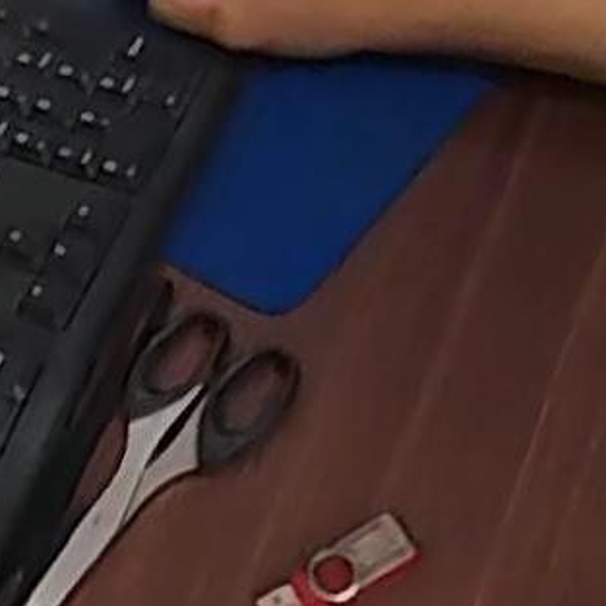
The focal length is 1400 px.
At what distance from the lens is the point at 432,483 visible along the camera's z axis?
0.470 meters

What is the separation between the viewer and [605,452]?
0.470 metres

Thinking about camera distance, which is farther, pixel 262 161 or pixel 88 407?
pixel 262 161

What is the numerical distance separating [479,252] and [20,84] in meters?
0.201

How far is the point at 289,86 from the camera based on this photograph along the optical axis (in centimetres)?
56.9

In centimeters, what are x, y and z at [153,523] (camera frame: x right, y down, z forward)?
(-5.0, 7.3, 47.9)

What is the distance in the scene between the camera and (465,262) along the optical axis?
1.692ft

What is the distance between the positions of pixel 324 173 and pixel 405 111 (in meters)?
0.044

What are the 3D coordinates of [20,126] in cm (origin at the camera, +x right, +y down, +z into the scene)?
(-11.3, -7.0, 55.6)

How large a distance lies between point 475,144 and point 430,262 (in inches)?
2.20

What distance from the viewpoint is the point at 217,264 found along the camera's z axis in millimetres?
533

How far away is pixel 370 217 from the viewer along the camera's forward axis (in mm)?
542

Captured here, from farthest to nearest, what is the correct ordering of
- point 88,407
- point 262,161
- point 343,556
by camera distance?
point 262,161 > point 88,407 > point 343,556

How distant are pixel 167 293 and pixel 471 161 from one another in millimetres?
127

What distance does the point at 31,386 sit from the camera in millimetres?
500

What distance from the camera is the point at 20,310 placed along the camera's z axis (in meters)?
0.512

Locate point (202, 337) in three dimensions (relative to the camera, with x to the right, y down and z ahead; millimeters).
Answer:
(-37, 12, 517)

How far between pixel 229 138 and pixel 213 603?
0.187 meters

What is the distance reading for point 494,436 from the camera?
478mm

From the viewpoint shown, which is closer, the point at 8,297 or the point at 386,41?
the point at 8,297

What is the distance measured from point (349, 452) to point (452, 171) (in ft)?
0.411

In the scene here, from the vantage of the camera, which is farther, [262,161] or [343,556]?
[262,161]

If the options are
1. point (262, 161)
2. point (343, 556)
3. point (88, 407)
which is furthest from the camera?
point (262, 161)
